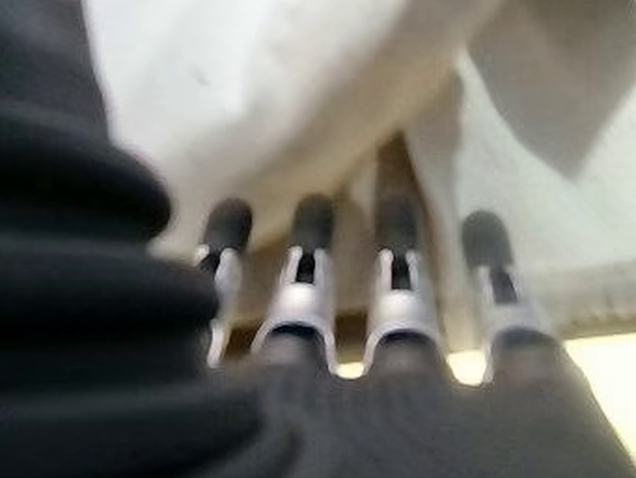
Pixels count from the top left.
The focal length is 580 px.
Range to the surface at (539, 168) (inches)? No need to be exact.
Around 17 in.
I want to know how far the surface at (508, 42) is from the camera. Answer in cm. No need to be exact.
About 43 cm from the camera.
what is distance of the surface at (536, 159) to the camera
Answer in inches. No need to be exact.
Roughly 17 in.
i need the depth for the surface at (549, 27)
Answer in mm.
About 436 mm from the camera.
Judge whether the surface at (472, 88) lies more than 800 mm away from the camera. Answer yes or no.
no
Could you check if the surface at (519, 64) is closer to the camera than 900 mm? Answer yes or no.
yes
